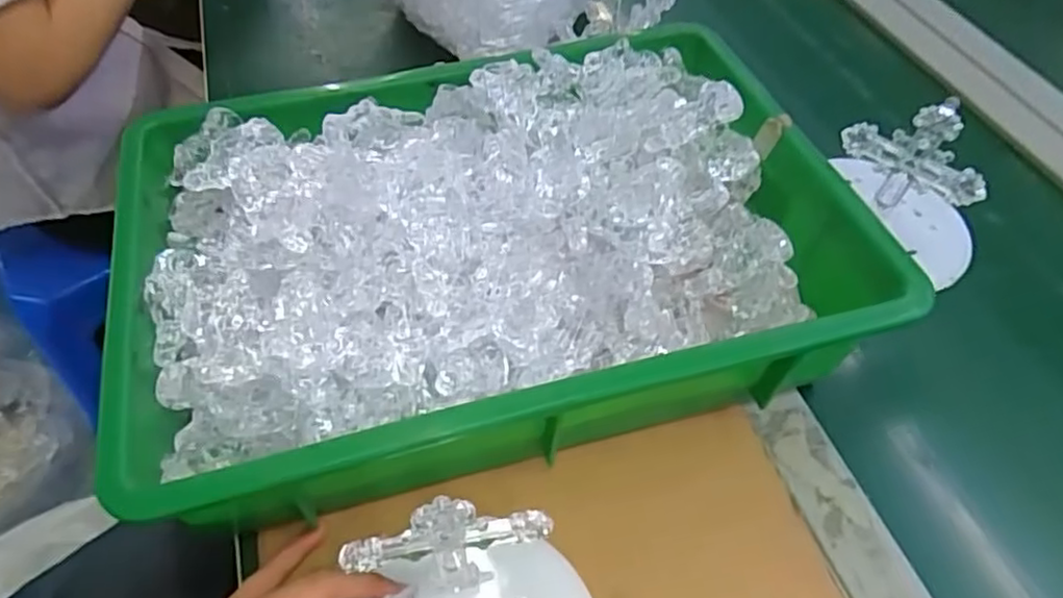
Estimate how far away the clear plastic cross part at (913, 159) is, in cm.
42.8
